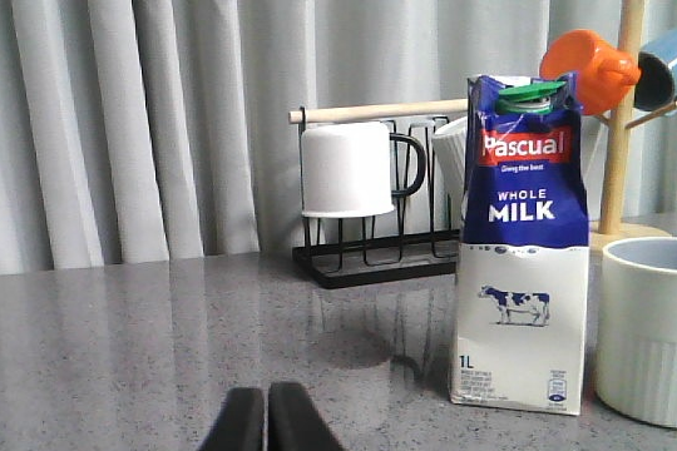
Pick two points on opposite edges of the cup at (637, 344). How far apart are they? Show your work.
Physical size ≈ 11.4 cm
Endpoints: (637, 238), (637, 417)
Size in the image = 417 − 238 = 179 px
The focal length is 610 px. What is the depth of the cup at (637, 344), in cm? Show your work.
Depth = focal length × physical size ÷ size in the image = 610 × 11.4 ÷ 179 = 38.8 cm
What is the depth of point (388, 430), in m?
0.375
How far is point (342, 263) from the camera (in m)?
0.691
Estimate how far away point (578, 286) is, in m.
0.356
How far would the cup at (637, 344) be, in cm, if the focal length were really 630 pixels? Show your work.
Depth = focal length × physical size ÷ size in the image = 630 × 11.4 ÷ 179 = 40.1 cm
